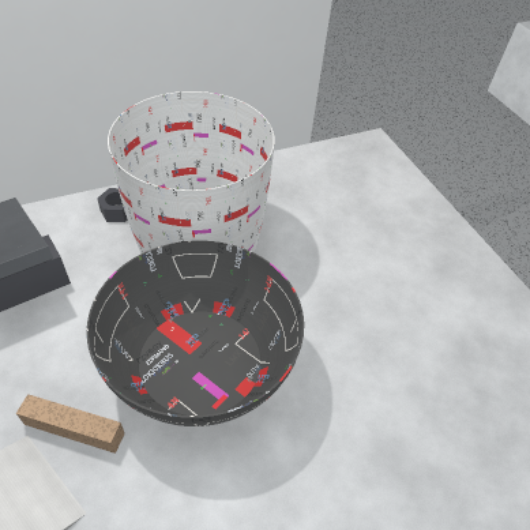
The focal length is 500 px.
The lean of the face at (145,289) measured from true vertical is 25 deg.
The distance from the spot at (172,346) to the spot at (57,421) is 12.7 cm.
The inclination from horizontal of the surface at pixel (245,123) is 89 deg.
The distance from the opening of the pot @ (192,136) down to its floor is 12.9 cm.
